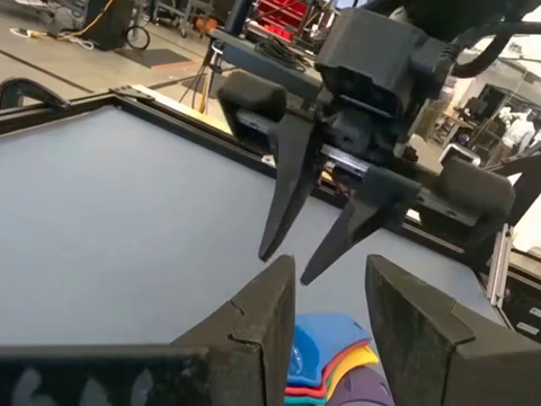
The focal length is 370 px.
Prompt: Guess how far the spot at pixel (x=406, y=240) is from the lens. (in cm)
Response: 64.2 cm or so.

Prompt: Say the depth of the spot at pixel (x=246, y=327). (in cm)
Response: Roughly 6.3 cm from the viewpoint.

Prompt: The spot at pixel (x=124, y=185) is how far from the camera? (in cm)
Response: 45.0 cm.

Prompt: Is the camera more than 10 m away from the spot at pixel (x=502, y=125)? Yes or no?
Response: no

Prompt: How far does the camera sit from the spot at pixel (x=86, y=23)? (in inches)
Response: It's 143.0 in away.

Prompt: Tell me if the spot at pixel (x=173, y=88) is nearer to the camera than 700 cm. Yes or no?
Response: yes

